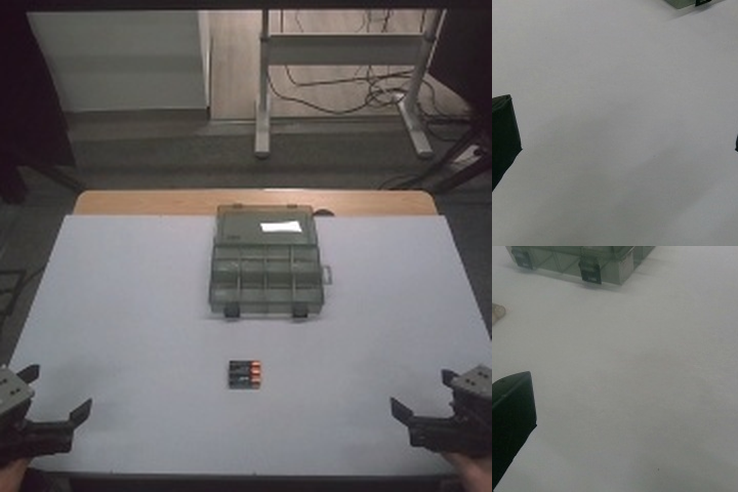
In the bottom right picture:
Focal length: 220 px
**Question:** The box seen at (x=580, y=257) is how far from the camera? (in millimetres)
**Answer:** The depth is 268 millimetres.

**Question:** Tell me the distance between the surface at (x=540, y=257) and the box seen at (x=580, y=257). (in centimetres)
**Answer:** Best guess: 7.5 centimetres.

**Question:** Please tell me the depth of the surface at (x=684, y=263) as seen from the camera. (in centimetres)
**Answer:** 29.5 centimetres from the camera.

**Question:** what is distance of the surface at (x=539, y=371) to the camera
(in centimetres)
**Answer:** Maybe 21.3 centimetres.

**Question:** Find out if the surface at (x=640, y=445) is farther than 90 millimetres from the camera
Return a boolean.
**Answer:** true

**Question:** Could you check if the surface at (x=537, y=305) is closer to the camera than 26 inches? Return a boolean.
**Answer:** true

